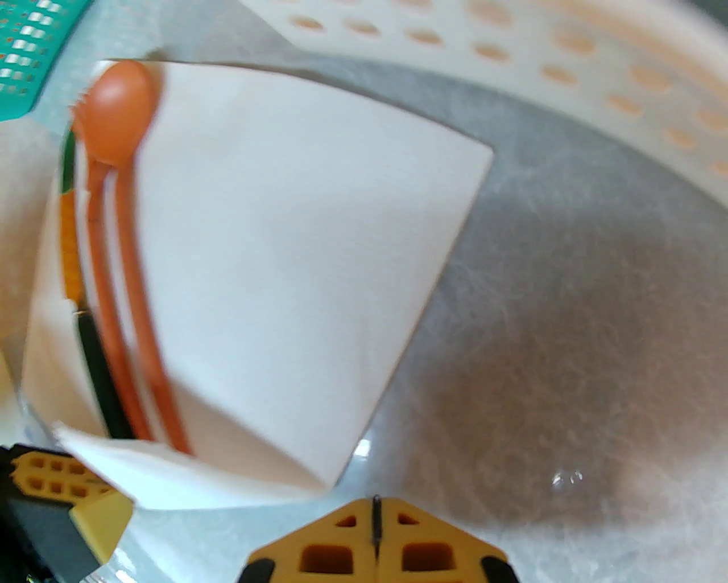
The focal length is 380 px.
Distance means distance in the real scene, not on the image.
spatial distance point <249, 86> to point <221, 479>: 12.4 centimeters.
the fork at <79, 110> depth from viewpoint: 10.3 centimeters.
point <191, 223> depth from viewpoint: 11.0 centimeters.
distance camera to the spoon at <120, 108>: 10.1 centimeters.
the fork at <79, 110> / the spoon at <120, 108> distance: 3.0 centimeters.
